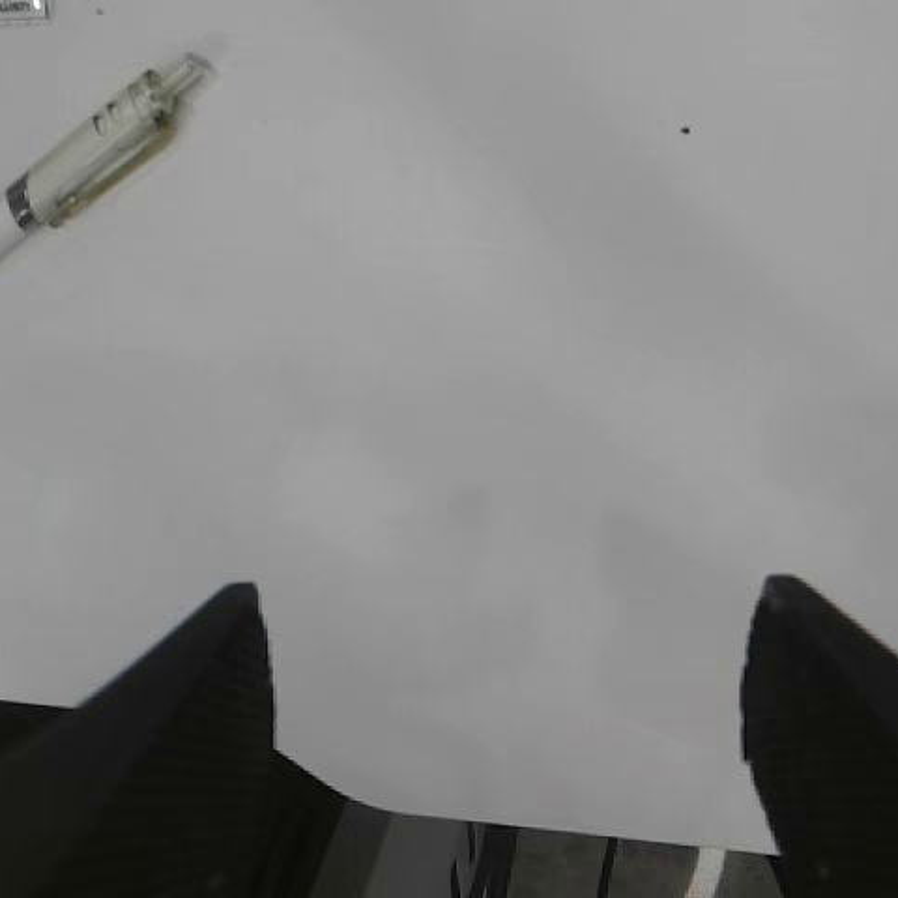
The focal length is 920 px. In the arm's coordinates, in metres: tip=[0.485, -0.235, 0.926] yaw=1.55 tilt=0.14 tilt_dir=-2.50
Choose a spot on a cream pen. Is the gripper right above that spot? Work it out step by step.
Cream pen: pixel (40, 182)
Spot straight below the gripper: (535, 352)
Error right in the image ≈ -0.128 m
Error up in the image ≈ 0.044 m
Image right, in the arm's axes = (cos(yaw), sin(yaw)) = (cos(1.55), sin(1.55)) = (0.021, 1.000)
Image up, in the arm's axes = (-sin(yaw), cos(yaw)) = (-1.000, 0.021)
Move = error right × image right + error up × image up = -0.128 × (0.021, 1.000) + 0.044 × (-1.000, 0.021) = (-0.047, -0.127) m
Goal = tip + move = (0.485, -0.235) + (-0.047, -0.127) = (0.438, -0.362) m
Length of the move = √((-0.047)² + (-0.127)²) = 0.135 m
Lined up (within 0.02 m)? 0.135 ≥ 0.02, so no
